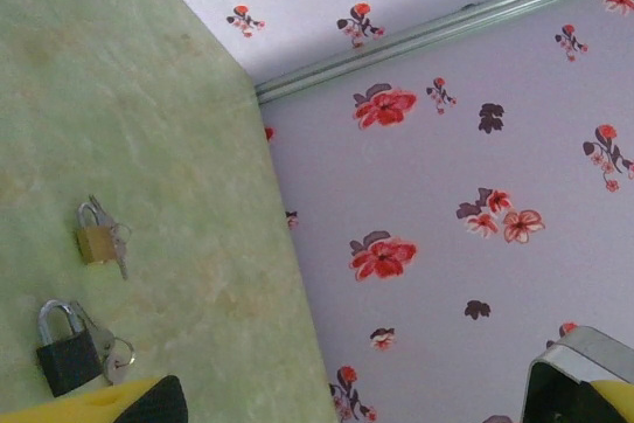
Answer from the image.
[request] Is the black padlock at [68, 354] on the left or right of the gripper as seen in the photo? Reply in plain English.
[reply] To bring the tool in line with the black padlock at [68, 354], nudge it left.
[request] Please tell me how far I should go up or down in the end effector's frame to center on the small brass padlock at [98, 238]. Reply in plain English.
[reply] For the arm to point straight at the small brass padlock at [98, 238], its up/down shift in the tool frame is 8.3 centimetres down.
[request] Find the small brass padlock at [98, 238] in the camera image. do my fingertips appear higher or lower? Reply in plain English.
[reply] The fingertips are lower in the camera image.
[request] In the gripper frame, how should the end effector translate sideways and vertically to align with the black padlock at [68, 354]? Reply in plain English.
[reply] The alignment correction needed for the black padlock at [68, 354] in gripper coordinates is 17.1 centimetres left and 10.9 centimetres down.
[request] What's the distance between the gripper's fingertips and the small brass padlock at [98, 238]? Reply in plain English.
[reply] Straight-line range from the fingertips to the small brass padlock at [98, 238]: 28.3 centimetres.
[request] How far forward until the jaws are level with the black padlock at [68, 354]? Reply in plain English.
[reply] The approach-axis offset between the TCP and the black padlock at [68, 354] is 11.3 centimetres.
